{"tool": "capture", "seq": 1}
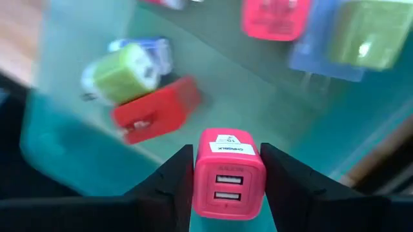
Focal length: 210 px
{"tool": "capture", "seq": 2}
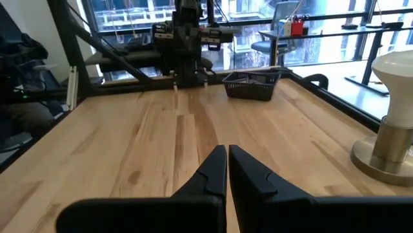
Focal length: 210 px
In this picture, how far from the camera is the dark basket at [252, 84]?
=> 59.0 centimeters
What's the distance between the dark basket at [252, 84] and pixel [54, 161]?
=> 49.2 centimeters
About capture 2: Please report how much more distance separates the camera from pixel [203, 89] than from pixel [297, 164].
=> 37.1 centimeters
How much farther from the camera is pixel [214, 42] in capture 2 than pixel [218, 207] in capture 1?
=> 47.2 centimeters
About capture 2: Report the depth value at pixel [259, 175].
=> 7.1 centimeters
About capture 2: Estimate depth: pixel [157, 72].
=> 104.7 centimeters
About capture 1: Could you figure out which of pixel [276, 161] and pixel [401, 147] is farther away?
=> pixel [401, 147]
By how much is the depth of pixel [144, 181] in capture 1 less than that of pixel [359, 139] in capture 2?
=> 34.3 centimeters
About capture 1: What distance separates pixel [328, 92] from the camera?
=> 17.4 centimeters
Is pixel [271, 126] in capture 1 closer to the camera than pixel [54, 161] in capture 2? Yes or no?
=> yes
